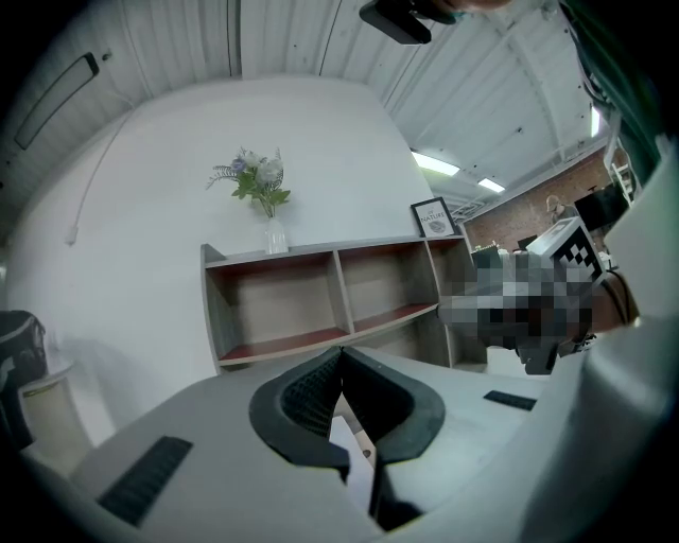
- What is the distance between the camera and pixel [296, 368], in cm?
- I'd estimate 7.4 cm.
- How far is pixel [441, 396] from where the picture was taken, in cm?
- Somewhere near 4.6 cm.
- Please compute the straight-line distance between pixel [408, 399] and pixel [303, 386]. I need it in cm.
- About 4.8 cm, straight-line.
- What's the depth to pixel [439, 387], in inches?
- It's roughly 2.0 in from the lens.
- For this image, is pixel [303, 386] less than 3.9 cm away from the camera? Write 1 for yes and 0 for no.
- 0
